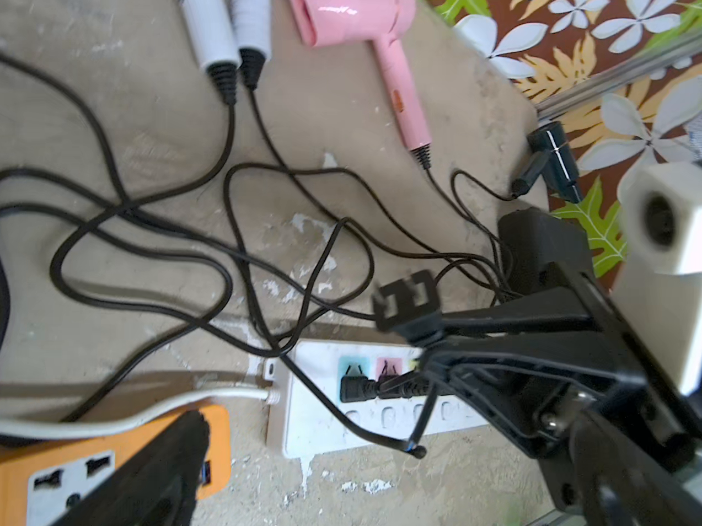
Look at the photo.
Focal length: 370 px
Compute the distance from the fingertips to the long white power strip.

21.6 centimeters

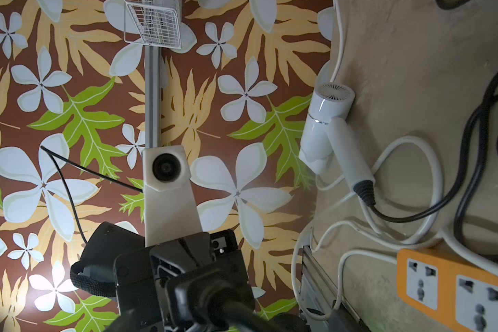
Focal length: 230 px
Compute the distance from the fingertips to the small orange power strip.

18.4 centimeters

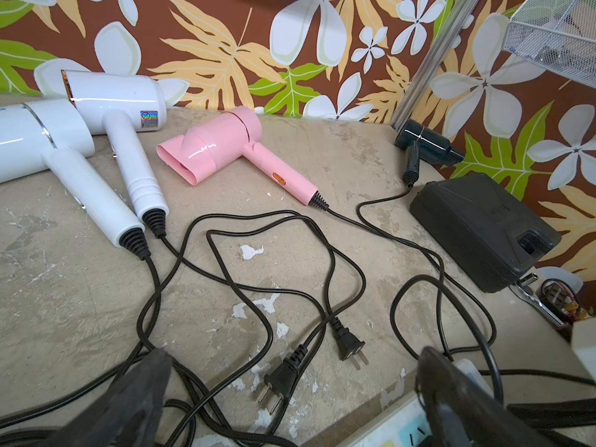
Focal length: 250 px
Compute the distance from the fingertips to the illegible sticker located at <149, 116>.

40.1 centimeters

